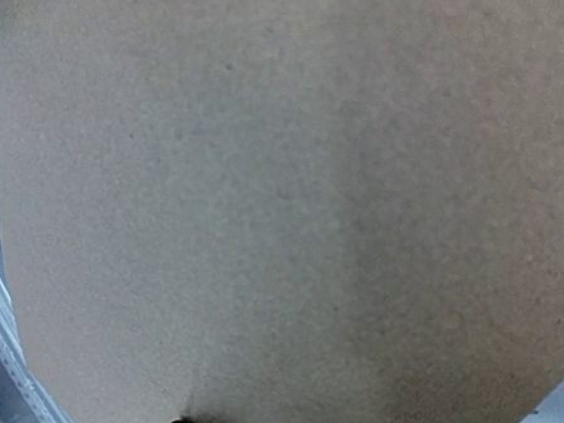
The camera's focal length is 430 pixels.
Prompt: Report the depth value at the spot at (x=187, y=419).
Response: 9.3cm.

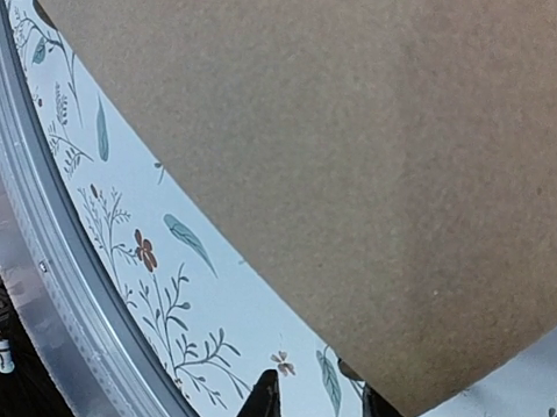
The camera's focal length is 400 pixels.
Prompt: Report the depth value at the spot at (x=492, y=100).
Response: 3.9cm.

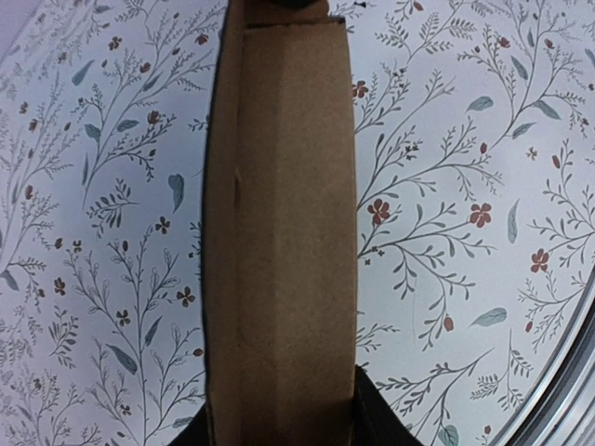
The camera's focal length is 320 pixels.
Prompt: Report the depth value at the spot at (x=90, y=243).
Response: 22.7cm.

